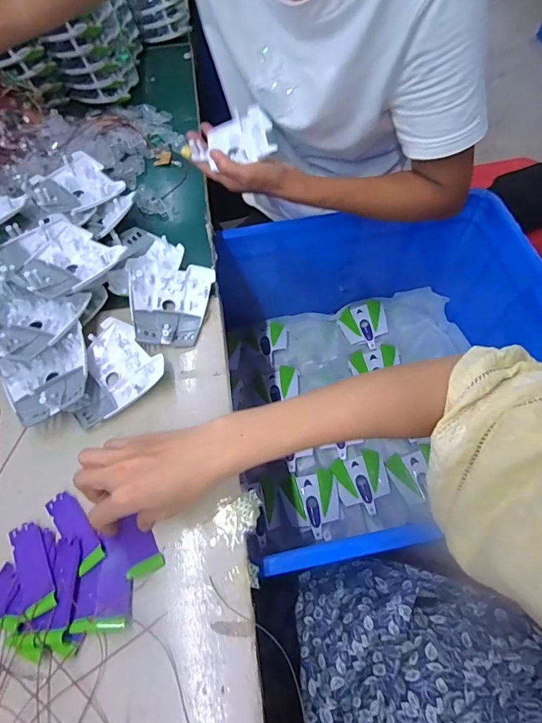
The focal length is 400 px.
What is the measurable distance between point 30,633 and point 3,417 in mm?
212

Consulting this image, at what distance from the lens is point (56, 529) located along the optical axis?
377mm

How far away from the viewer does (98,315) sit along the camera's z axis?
0.489 metres

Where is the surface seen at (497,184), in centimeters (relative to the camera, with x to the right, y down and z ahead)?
(50.9, -39.7, 90.7)

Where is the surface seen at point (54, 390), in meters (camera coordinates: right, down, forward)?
(-0.221, 0.029, 0.413)

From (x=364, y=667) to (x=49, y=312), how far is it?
19.58 inches

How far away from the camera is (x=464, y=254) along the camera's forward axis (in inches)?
28.71

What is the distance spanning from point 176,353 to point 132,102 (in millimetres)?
514

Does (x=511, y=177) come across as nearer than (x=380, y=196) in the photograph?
No

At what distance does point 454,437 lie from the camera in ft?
0.954

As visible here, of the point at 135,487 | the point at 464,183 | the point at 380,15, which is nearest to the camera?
the point at 135,487

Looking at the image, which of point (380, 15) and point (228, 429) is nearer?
point (228, 429)

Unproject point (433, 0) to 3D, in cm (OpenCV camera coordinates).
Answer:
(15.0, -33.1, 37.1)

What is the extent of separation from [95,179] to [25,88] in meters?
0.194

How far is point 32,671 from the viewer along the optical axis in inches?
12.49

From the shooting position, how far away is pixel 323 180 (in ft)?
1.703

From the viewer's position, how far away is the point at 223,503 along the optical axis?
384mm

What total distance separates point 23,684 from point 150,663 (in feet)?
0.312

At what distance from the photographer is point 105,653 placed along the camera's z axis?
330 mm

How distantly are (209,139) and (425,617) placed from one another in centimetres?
61.6

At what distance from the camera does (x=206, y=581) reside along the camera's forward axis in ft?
1.164

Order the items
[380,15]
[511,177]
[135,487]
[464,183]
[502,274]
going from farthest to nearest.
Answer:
[511,177] → [502,274] → [464,183] → [380,15] → [135,487]
